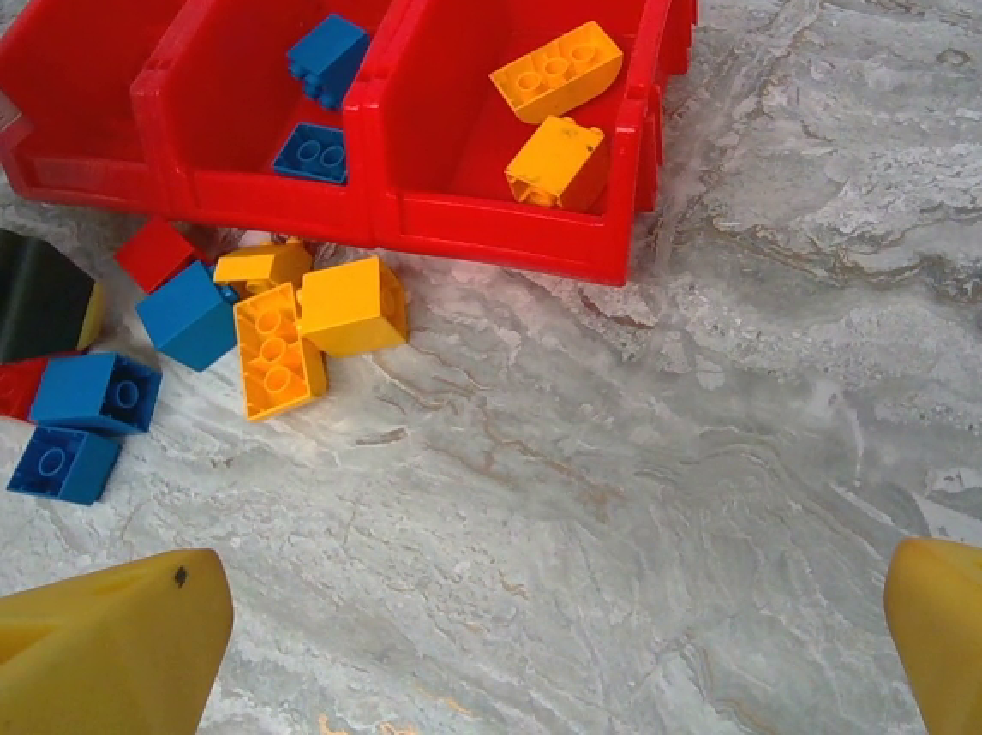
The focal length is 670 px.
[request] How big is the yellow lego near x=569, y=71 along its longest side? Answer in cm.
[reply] Approx. 6.3 cm
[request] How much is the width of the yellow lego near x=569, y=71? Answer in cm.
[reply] Approx. 3.6 cm
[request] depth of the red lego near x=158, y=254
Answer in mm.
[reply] Approx. 338 mm
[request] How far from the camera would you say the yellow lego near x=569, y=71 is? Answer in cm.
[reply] Approx. 34.2 cm
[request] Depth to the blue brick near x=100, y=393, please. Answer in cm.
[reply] Approx. 30.9 cm
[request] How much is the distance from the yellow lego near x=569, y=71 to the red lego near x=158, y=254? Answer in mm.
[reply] Approx. 230 mm
